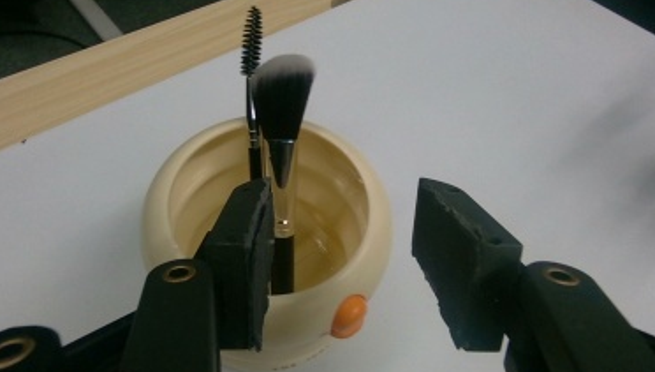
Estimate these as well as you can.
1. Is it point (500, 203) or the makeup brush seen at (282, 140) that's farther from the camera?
point (500, 203)
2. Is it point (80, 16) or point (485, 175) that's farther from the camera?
point (80, 16)
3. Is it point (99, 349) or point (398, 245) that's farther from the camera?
point (398, 245)
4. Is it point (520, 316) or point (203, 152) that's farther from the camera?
point (203, 152)
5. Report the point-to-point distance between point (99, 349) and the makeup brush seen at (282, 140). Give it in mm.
110 millimeters
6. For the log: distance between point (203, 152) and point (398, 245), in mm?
149 millimeters
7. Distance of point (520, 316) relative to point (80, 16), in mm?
1615 millimeters
